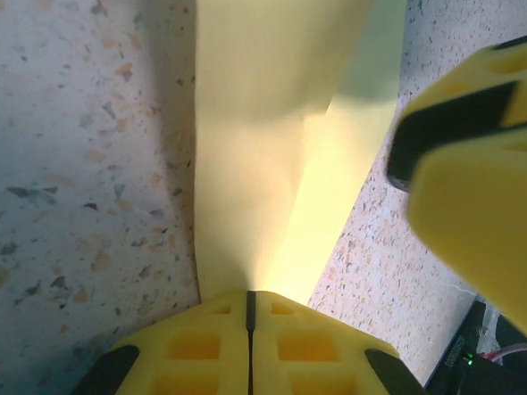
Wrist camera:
Is 4 in more than the distance from the fingertips to the paper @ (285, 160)? Return a boolean.
Answer:
True
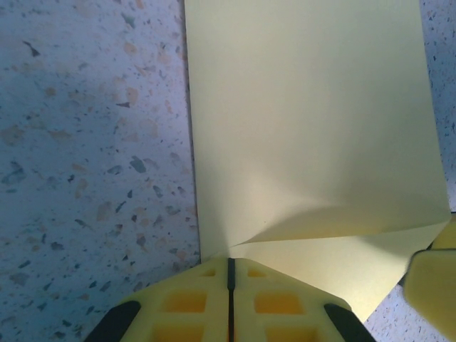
Is 4.1 in more than the distance from the fingertips to the paper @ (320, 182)? Return a boolean.
Answer:
True
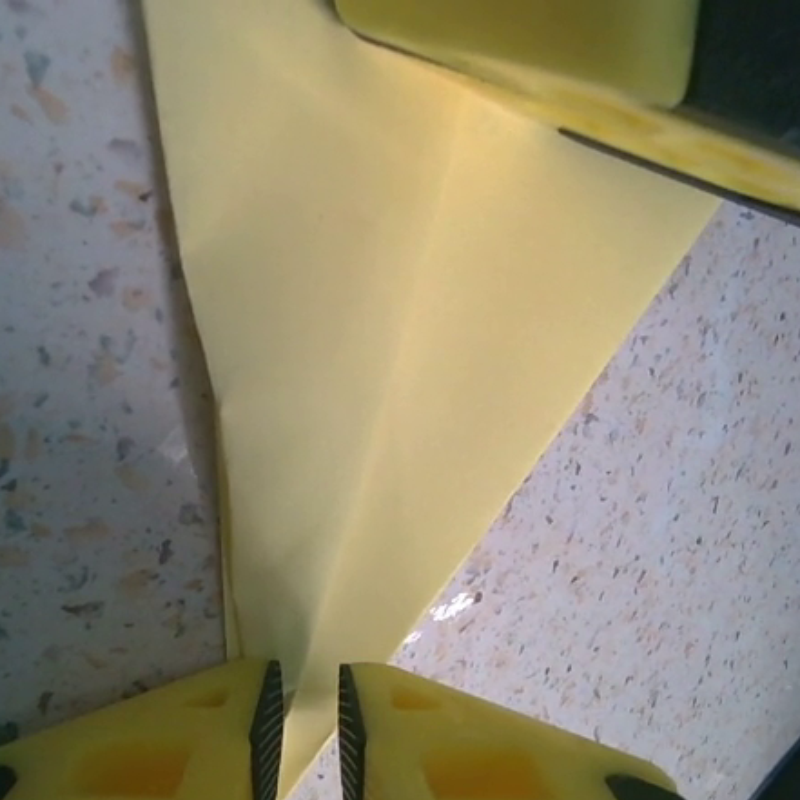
Is 0.96 in more than the distance from the fingertips to the paper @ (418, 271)? Return a boolean.
Answer:
False
